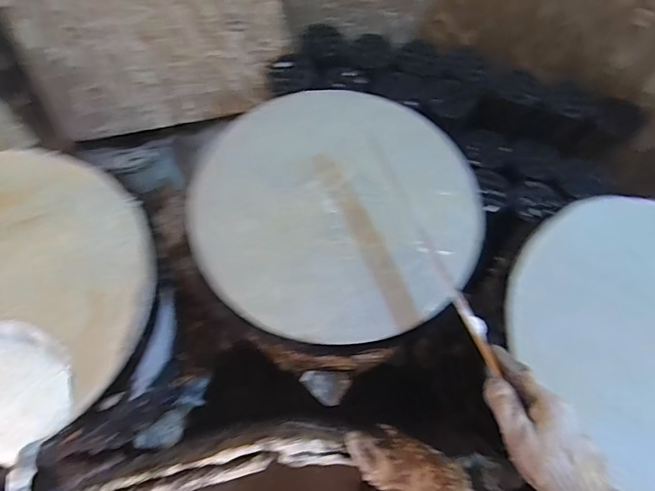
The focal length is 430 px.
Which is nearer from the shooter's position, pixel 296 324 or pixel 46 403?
pixel 46 403

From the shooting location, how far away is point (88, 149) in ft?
3.989

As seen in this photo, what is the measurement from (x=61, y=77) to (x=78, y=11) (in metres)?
0.164

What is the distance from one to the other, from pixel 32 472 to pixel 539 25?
1.360 metres

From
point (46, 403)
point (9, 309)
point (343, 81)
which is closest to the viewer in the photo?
point (46, 403)

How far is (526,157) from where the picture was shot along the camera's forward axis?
91.1cm

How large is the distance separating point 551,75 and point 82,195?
1184 millimetres

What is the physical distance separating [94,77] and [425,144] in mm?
882

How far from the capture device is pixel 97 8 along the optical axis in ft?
3.193

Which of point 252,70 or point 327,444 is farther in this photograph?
point 252,70

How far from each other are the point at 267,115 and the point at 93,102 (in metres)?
0.696

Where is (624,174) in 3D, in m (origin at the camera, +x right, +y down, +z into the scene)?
(0.724, -0.172, 1.051)

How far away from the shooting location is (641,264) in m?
0.569

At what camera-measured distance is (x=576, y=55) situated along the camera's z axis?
1082 mm

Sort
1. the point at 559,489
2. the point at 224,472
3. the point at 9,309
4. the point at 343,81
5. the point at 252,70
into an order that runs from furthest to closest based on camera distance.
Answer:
the point at 252,70
the point at 343,81
the point at 224,472
the point at 9,309
the point at 559,489

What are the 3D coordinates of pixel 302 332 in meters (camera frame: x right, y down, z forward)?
(-0.030, 0.105, 0.522)

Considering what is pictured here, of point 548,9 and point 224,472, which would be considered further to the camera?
point 548,9

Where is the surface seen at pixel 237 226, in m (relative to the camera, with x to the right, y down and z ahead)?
(-0.116, -0.024, 0.560)

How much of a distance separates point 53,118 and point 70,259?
77.7 centimetres

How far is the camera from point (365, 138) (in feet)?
1.935

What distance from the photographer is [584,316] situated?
0.548 m

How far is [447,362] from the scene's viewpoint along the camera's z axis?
91.5cm

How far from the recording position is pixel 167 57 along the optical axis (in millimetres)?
1038
